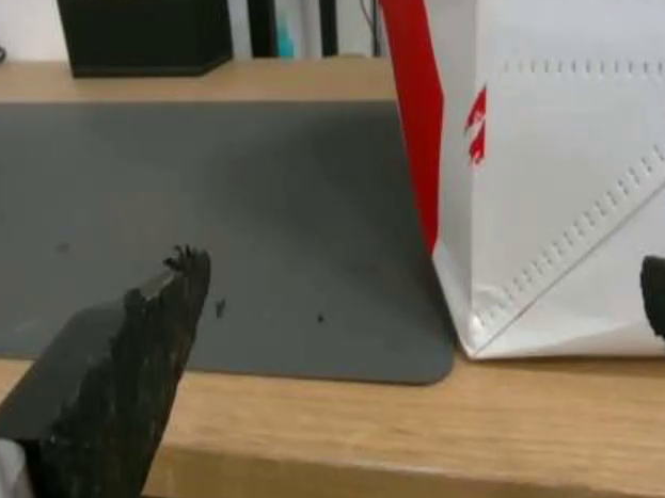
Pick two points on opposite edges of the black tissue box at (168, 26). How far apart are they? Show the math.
Physical size ≈ 22.7 cm
Opposite edges: (64, 33), (229, 23)
Size in the image = √((229 − 64)² + (33 − 23)²) = 165 px
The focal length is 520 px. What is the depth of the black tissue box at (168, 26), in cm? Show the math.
Depth = focal length × physical size / size in the image = 520 × 22.7 / 165 = 71.5 cm
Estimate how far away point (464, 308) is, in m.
0.259
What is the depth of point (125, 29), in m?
0.713
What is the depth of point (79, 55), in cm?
73.5
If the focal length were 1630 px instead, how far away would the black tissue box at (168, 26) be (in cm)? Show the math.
Depth = focal length × physical size / size in the image = 1630 × 22.7 / 165 = 224.2 cm
